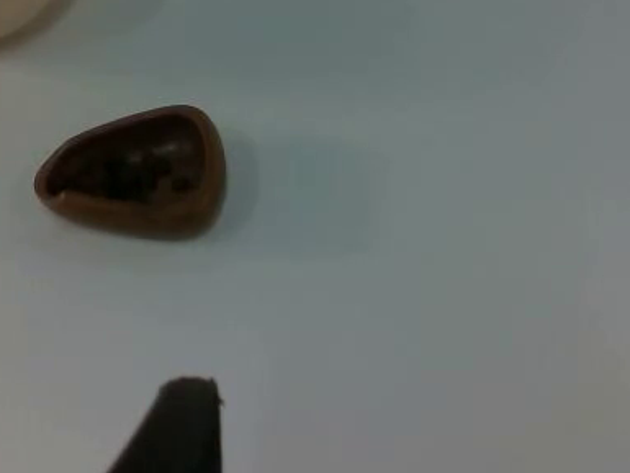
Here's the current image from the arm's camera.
Imagine arms parked at each side of the frame. Which arm, left or right, would need to stretch more to reach the cup?
Right
Which half of the photo could be discarded by mistake without losing the cup, left or right?
Right
